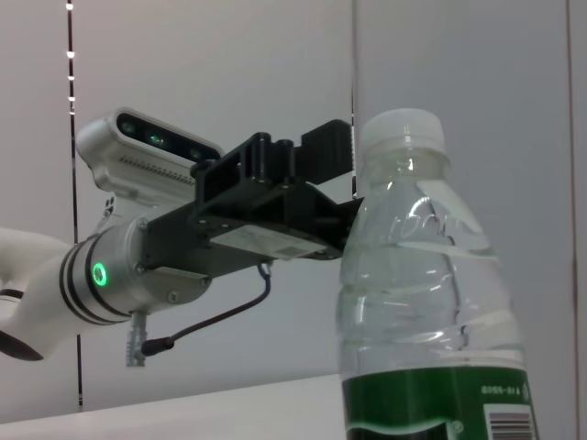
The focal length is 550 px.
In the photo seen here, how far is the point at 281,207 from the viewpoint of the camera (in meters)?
0.20

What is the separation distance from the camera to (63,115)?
713 millimetres

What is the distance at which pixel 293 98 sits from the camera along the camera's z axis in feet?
2.74

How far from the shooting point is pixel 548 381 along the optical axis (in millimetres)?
554

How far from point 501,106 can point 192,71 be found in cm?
41.6

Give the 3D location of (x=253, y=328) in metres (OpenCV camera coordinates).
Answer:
(-0.068, 0.159, 0.824)

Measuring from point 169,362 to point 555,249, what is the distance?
1.703ft

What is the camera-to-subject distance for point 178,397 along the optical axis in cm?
78.4

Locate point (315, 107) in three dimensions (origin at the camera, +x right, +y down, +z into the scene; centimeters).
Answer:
(2.5, -17.4, 84.8)

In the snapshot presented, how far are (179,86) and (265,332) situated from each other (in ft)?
1.23

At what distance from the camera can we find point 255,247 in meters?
0.23

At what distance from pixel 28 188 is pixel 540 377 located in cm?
62.6

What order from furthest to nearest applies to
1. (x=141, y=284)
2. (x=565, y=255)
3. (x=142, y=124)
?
(x=565, y=255) → (x=142, y=124) → (x=141, y=284)

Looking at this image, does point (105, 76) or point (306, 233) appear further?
point (105, 76)

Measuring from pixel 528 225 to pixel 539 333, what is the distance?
0.11m

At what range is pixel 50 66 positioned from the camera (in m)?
0.70

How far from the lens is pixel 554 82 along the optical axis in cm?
52.7

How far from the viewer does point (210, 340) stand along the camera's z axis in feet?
2.62

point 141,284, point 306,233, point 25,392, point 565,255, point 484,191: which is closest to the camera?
point 306,233

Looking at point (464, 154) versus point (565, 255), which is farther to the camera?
point (464, 154)

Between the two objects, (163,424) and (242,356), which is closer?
(163,424)

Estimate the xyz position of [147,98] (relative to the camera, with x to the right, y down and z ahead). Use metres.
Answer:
(-0.206, -0.167, 0.755)

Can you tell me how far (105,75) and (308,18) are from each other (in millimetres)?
310
